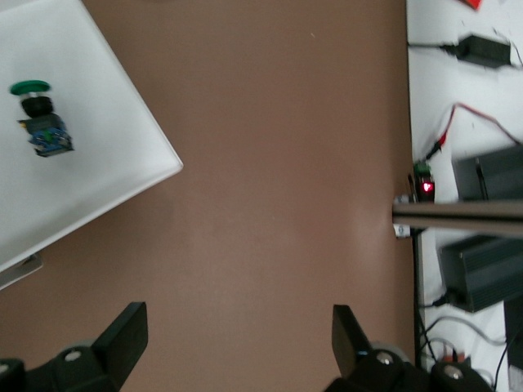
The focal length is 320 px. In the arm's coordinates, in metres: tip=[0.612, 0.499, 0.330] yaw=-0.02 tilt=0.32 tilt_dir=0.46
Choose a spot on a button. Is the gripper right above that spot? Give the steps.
Button: pixel (38, 118)
Spot straight below the gripper: (193, 243)
Gap right in the picture ~ -0.169 m
Gap up in the picture ~ 0.153 m
Picture right, in the arm's axes = (cos(yaw), sin(yaw)) = (cos(-0.02), sin(-0.02)) = (1.000, -0.020)
Picture up, in the arm's axes = (-sin(yaw), cos(yaw)) = (0.020, 1.000)
Move = gap right * picture right + gap up * picture up = -0.169 * (1.000, -0.020) + 0.153 * (0.020, 1.000) = (-0.166, 0.156) m
Goal = tip + move = (0.612, 0.499) + (-0.166, 0.156) = (0.446, 0.655) m
Distance to move = sqrt((-0.166)**2 + 0.156**2) = 0.228 m
Lined up (within 0.02 m)? 0.228 >= 0.02, so no
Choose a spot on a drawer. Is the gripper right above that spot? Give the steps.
Drawer: pixel (98, 188)
Spot straight below the gripper: (193, 243)
Gap right in the picture ~ -0.119 m
Gap up in the picture ~ 0.081 m
Picture right, in the arm's axes = (cos(yaw), sin(yaw)) = (cos(-0.02), sin(-0.02)) = (1.000, -0.020)
Picture up, in the arm's axes = (-sin(yaw), cos(yaw)) = (0.020, 1.000)
Move = gap right * picture right + gap up * picture up = -0.119 * (1.000, -0.020) + 0.081 * (0.020, 1.000) = (-0.117, 0.083) m
Goal = tip + move = (0.612, 0.499) + (-0.117, 0.083) = (0.495, 0.582) m
Distance to move = sqrt((-0.117)**2 + 0.083**2) = 0.143 m
Lined up (within 0.02 m)? 0.143 >= 0.02, so no
